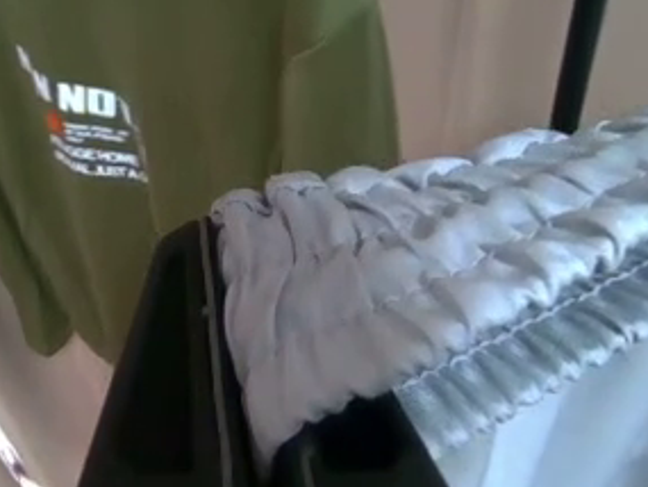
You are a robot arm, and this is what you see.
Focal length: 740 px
Measured from the camera, the spot at (464,53) is 85 cm away.
From the viewpoint of this photo, the spot at (508,60) is 88 cm away.
The distance from the spot at (508,60) to the spot at (1,406) is 68 cm.
The direct distance between the spot at (476,85) and the spot at (37,351) works out to 57 cm.
Of the spot at (594,12) and the spot at (37,351), the one sitting further away is the spot at (37,351).
